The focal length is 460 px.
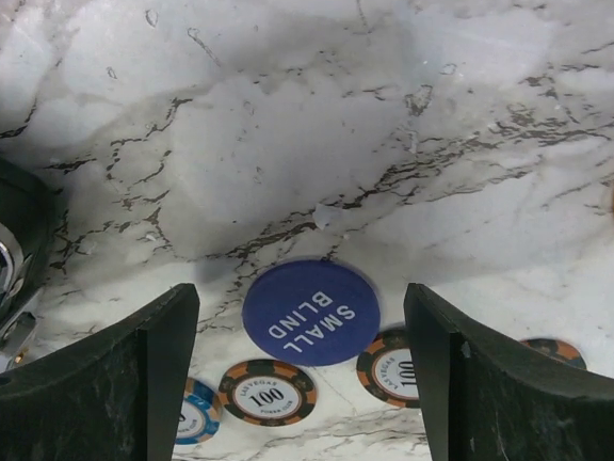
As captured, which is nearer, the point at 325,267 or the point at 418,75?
the point at 418,75

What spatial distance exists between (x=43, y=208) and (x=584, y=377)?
0.13m

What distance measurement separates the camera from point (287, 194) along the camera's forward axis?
138 millimetres

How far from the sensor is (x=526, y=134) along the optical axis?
123 mm

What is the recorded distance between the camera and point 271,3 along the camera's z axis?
0.11m

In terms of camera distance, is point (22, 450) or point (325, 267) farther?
point (325, 267)

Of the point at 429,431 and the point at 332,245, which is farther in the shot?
the point at 332,245

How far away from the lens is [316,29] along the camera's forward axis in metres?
0.11

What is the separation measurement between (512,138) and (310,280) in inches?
2.92

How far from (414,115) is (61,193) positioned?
10.7cm

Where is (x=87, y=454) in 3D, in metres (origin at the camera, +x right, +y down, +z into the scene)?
(-0.037, 0.038, 0.078)

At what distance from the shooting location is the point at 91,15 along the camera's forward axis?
113mm

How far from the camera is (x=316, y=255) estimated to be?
0.15 metres

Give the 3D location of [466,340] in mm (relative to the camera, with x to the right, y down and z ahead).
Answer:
(32, 22, 93)

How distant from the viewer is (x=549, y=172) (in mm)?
129

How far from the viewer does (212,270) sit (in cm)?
15.6

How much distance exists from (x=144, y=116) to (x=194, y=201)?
2.8 centimetres

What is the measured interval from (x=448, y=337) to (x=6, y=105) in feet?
0.42

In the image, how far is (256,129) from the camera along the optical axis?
127 mm

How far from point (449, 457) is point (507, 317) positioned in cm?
7.5

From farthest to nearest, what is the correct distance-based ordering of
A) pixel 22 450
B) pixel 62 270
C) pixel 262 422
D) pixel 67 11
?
pixel 262 422 > pixel 62 270 > pixel 67 11 > pixel 22 450

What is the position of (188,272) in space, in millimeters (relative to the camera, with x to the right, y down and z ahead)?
(-40, 14, 157)

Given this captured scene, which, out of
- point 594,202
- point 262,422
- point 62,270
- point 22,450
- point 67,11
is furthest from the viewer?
point 262,422
